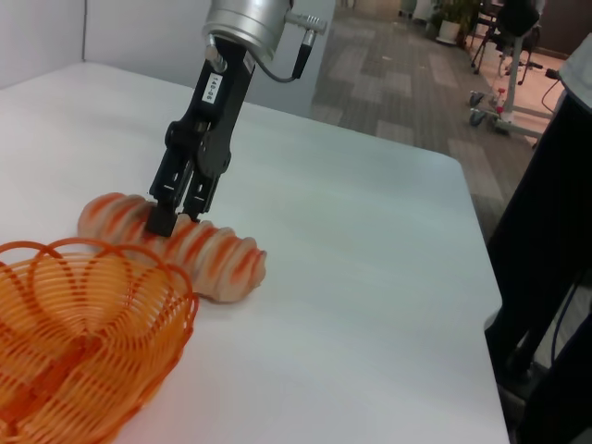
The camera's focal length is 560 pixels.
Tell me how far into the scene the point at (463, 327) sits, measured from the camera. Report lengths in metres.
0.430 metres or so.
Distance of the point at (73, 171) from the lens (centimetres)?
Estimated at 51.9 centimetres.
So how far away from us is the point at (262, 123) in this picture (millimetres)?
753 millimetres or so.
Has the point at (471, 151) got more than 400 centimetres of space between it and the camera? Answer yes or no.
no
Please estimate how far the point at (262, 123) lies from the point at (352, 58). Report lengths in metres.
It's about 3.822 metres.
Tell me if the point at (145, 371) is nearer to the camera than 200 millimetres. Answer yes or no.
no
